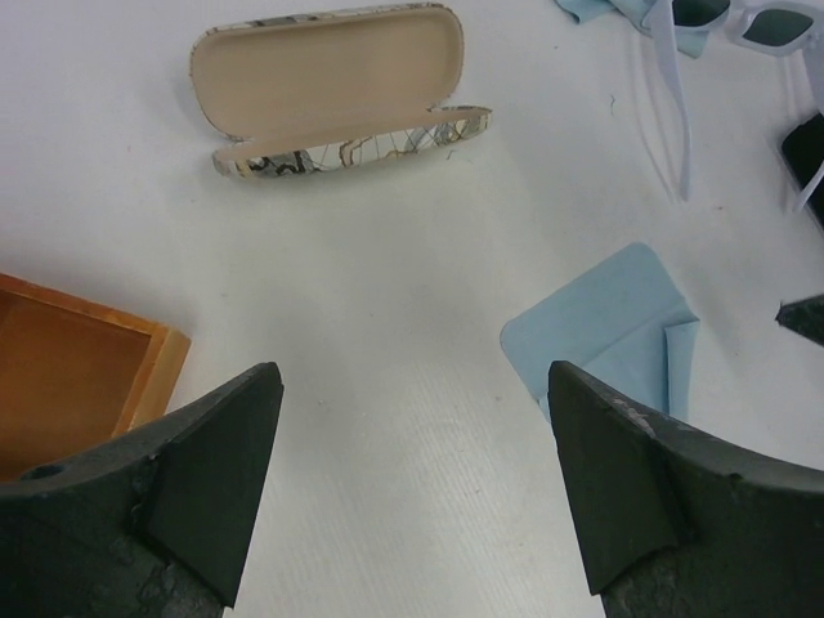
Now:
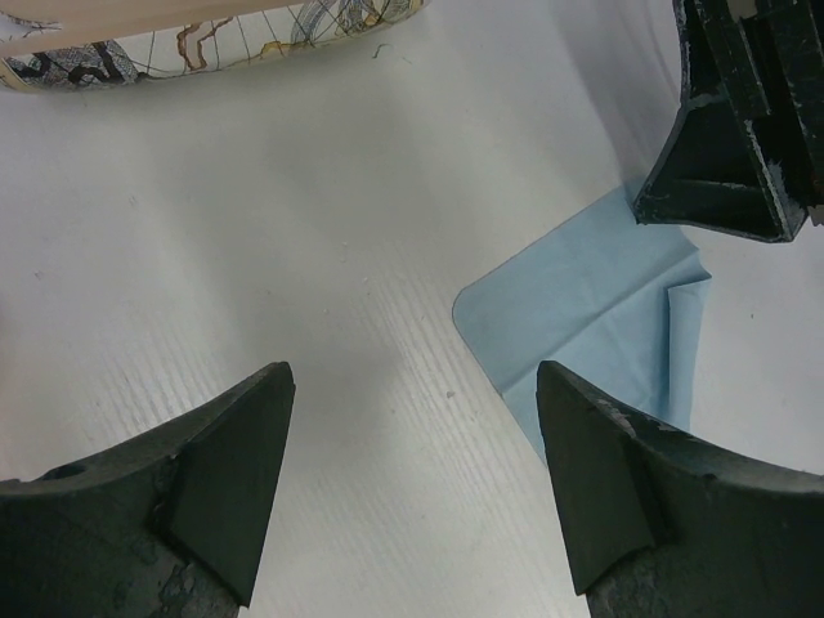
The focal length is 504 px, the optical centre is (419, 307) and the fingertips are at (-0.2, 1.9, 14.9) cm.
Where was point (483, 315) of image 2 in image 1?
[523, 341]
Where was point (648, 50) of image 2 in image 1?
[647, 154]
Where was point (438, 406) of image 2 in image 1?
[490, 406]
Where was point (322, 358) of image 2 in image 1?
[405, 366]
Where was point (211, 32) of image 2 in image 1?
[359, 145]
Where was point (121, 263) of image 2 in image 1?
[276, 290]
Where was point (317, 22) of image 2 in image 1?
[421, 139]
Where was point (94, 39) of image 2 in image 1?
[294, 148]
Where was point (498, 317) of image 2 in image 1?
[535, 343]
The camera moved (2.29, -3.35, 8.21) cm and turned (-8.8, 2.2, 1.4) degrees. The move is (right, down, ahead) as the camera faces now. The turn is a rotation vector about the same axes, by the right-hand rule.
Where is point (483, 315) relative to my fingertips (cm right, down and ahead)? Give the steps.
Match in image 1: (523, 341)
Lens distortion: small
Without the rotation = (523, 341) rotated by (8.8, -2.2, -1.4) degrees = (503, 261)
Shift in y = 261 − 315 = -54 px
Pixels from centre = 261 − 307 = -46 px
Depth = (focal length × move down − pixels from centre × move ahead) / shift = (504 × (-3.35) − (-46) × 8.21) / (-54) = (-1688.4 − (-377.66)) / (-54) = -1310.74 / (-54) = 24.3 cm
Right of the camera = (x − centre x) × depth / focal length = (483 − 419) × 24.3 / 504 = 3.1 cm
Down from the camera = (y − centre y) × depth / focal length = (315 − 307) × 24.3 / 504 = 0.4 cm
From the fingertips = (right, down, depth) − fingertips = (3.1, 0.4, 24.3) − (-0.2, 1.9, 14.9) = (3.3, -1.5, 9.4) cm
Would closing now pinch that exact spot? no
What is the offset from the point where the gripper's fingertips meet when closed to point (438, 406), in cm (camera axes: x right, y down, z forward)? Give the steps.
Match in image 1: (490, 406)
Lens distortion: small
Without the rotation = (490, 406) rotated by (8.8, -2.2, -1.4) degrees = (471, 326)
Shift in y = 326 − 406 = -80 px
Pixels from centre = 326 − 307 = 19 px
Depth = (focal length × move down − pixels from centre × move ahead) / shift = (504 × (-3.35) − 19 × 8.21) / (-80) = (-1688.4 − 155.99) / (-80) = -1844.39 / (-80) = 23.1 cm
Right of the camera = (x − centre x) × depth / focal length = (438 − 419) × 23.1 / 504 = 0.9 cm
Down from the camera = (y − centre y) × depth / focal length = (406 − 307) × 23.1 / 504 = 4.5 cm
From the fingertips = (right, down, depth) − fingertips = (0.9, 4.5, 23.1) − (-0.2, 1.9, 14.9) = (1.1, 2.6, 8.2) cm
Would closing now pinch that exact spot? no
